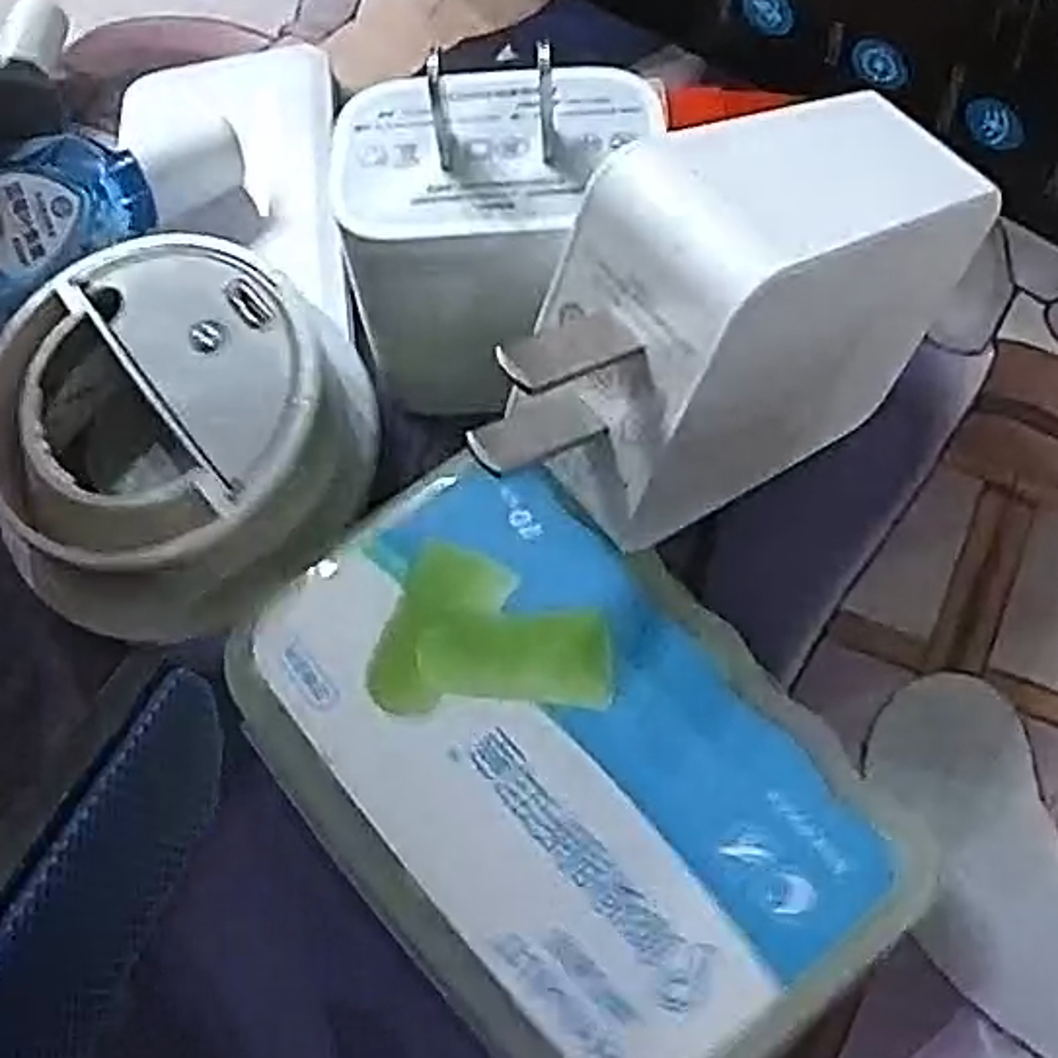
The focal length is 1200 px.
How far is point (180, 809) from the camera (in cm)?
9.9
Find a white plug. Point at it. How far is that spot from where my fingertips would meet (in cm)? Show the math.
Where the fingertips would meet: pixel (693, 682), depth ≈ 12.9 cm
White plug: pixel (456, 174), depth ≈ 14.1 cm
Forward = object depth - fingertip depth = 14.1 - 12.9 = 1.2 cm
Right of the fingertips ≈ -2.8 cm
Down from the fingertips ≈ -5.8 cm
Distance = √(forward² + right² + down²) = √(1.2² + (-2.8)² + (-5.8)²) = 6.6 cm
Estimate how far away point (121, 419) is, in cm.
14.8
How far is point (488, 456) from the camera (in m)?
0.14
